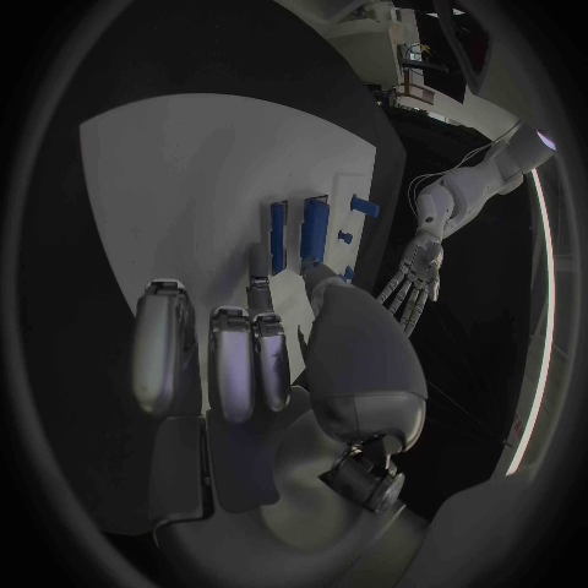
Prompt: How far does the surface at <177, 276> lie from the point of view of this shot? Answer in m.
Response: Approx. 0.099 m.

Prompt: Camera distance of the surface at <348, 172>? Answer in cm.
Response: Approx. 20.5 cm.

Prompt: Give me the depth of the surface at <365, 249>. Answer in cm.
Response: Approx. 40.4 cm.

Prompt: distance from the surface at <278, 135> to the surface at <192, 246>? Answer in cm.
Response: Approx. 10.0 cm.

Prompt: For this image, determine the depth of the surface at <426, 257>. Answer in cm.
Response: Approx. 28.6 cm.

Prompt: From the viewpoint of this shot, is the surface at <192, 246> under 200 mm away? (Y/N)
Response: Y.

